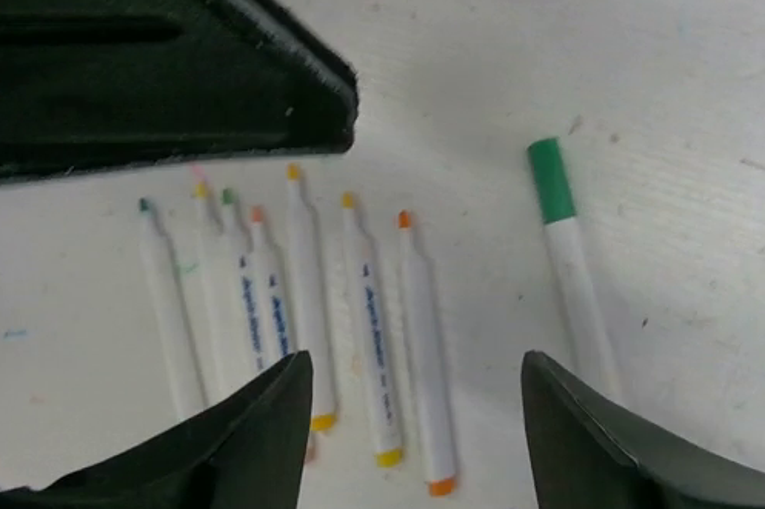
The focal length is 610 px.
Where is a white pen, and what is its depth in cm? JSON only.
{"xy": [362, 266], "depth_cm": 24.8}
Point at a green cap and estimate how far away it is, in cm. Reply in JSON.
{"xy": [556, 203], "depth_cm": 22.5}
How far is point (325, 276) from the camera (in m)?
0.26
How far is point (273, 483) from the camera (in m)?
0.11
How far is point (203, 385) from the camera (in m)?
0.28
